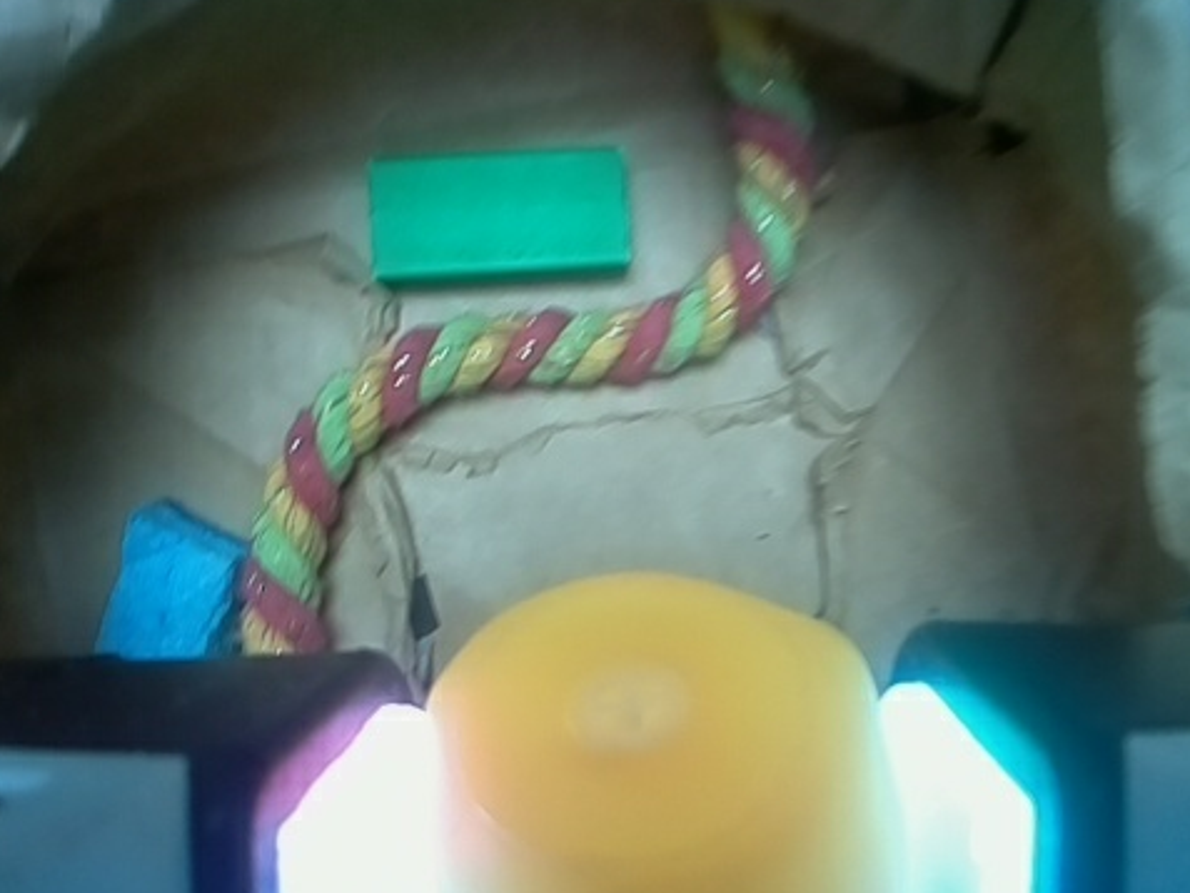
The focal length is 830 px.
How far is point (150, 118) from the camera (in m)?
0.179
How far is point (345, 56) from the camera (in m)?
0.189
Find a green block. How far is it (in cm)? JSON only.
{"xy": [475, 215], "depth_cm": 19.8}
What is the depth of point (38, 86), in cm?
12.2
